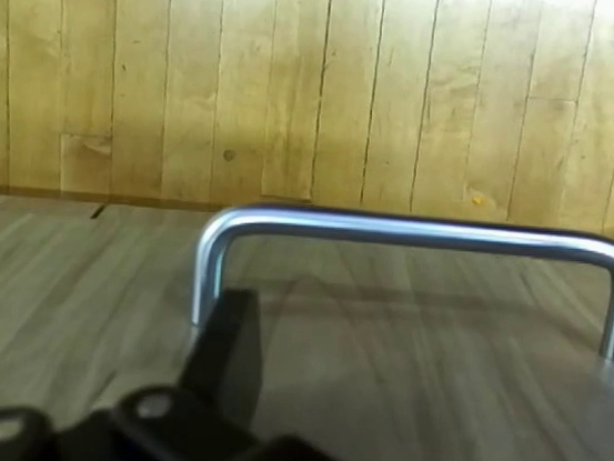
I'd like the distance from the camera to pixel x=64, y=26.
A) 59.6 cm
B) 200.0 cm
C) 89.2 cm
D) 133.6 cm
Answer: C) 89.2 cm
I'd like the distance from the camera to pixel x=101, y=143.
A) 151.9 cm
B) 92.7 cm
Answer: B) 92.7 cm
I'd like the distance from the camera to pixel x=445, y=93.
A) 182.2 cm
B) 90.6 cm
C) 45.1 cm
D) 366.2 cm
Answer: B) 90.6 cm
